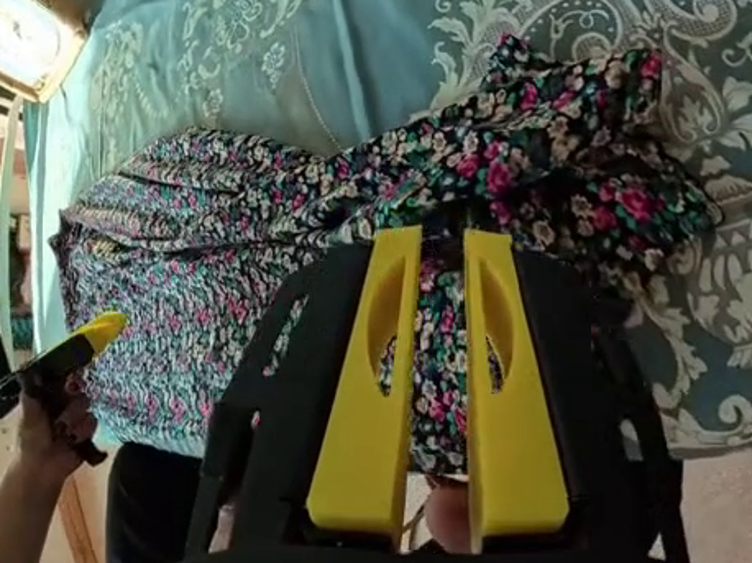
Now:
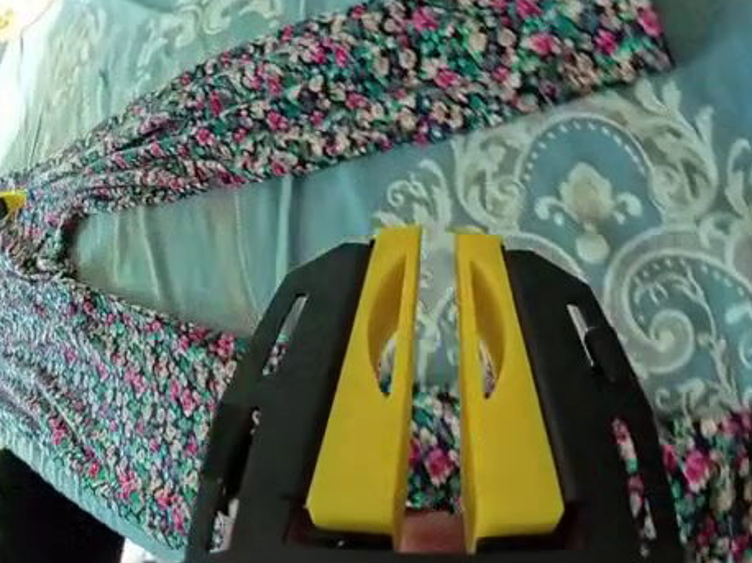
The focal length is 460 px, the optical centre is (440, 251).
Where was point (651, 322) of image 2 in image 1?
[691, 3]
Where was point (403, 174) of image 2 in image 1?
out of view
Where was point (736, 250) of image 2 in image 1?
out of view
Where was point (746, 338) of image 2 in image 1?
out of view
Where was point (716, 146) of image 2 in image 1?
out of view
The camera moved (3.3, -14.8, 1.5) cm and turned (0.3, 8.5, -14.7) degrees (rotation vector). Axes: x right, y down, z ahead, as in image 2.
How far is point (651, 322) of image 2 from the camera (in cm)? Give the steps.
Match in image 1: (691, 3)
Lens distortion: too large to triangulate
Estimated depth ≈ 24.0 cm
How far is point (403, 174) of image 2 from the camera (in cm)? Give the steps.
Match in image 1: out of view, so can't triangulate
Estimated depth ≈ 31.1 cm
